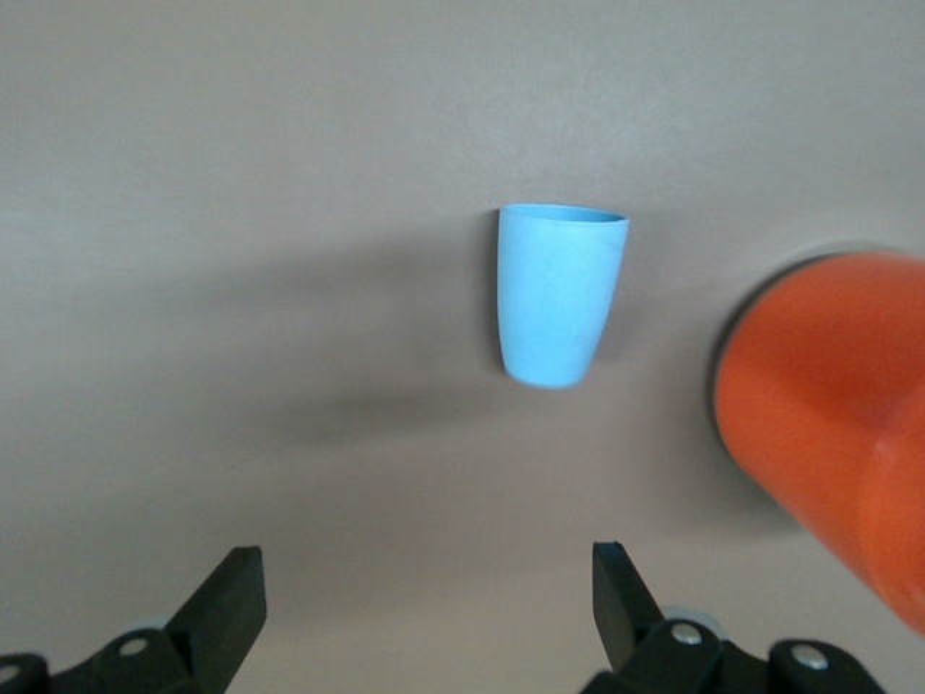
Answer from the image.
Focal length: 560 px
How far ahead of the fingertips, along the approach axis, is the orange can at 820,365? Roughly is fine. Spell it out.
One hundred twenty-two millimetres
How do I reposition the tool tip sideways and up or down so it's aimed at the light-blue cup at 560,252? Roughly is fine. Spell it out.
Right: sixty-two millimetres, then up: ninety-five millimetres
Tell me how to nudge the arm so it's aiming right at the orange can at 820,365. Roughly is fine. Spell it out.
Right: one hundred ninety-two millimetres, then up: thirty-eight millimetres
